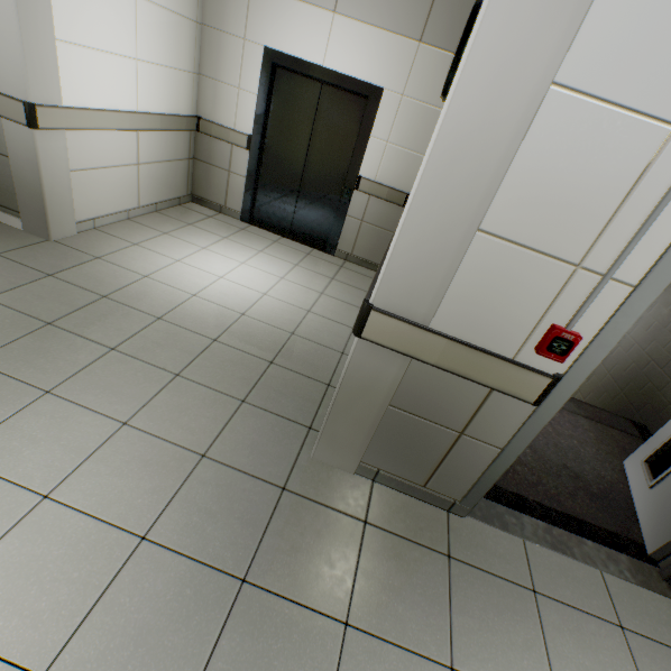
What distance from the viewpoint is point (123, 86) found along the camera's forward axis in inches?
144

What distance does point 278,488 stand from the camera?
6.70ft

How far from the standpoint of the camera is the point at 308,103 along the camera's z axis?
4.56m

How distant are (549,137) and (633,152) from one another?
276mm

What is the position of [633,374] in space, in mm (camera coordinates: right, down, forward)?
(3563, 464, 4214)

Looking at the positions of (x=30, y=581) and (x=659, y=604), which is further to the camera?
(x=659, y=604)

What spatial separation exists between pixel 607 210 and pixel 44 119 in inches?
158

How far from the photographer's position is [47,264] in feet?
10.4

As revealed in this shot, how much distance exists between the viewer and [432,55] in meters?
3.95

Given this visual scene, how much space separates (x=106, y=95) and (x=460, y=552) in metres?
4.82

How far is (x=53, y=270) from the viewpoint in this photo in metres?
3.12

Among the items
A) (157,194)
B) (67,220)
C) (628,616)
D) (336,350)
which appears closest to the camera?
(628,616)

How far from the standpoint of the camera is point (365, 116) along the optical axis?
4348 millimetres

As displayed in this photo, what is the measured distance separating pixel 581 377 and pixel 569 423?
2.25 meters

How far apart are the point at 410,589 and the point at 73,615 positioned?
1453 millimetres

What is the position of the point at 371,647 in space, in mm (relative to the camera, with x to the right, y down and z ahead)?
(161, 1364, 1550)

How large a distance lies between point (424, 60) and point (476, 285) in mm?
3758

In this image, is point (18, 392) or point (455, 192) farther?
point (18, 392)

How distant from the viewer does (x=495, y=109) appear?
1.22 meters

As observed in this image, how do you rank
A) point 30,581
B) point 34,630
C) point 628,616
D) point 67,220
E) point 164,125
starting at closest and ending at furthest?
point 34,630, point 30,581, point 628,616, point 67,220, point 164,125

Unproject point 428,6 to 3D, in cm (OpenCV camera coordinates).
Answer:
(97, -344, 377)

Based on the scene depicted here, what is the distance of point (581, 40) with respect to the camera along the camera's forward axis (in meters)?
1.11
